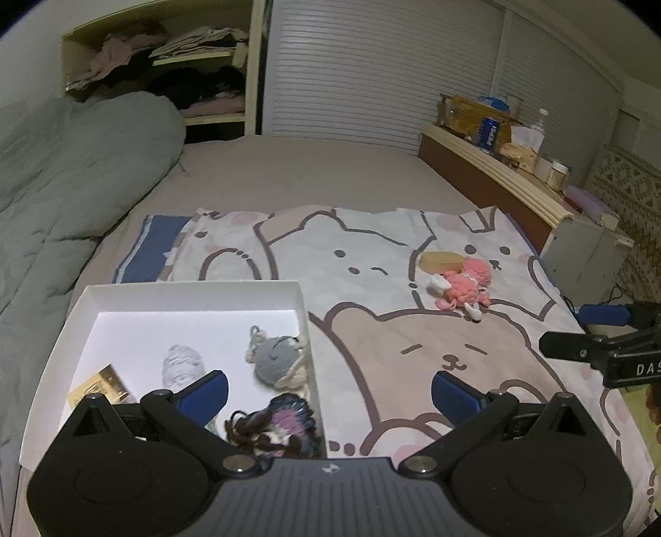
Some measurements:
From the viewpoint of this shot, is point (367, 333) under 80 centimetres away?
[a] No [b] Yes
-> [b] Yes
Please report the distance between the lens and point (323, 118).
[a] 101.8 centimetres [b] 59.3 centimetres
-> [a] 101.8 centimetres
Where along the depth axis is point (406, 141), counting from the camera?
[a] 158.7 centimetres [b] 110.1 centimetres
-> [b] 110.1 centimetres
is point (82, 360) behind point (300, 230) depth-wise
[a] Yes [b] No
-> [b] No
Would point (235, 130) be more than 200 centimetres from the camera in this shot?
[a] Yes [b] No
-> [b] No
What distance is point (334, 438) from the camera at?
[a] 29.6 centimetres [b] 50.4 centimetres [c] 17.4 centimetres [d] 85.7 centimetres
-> [a] 29.6 centimetres
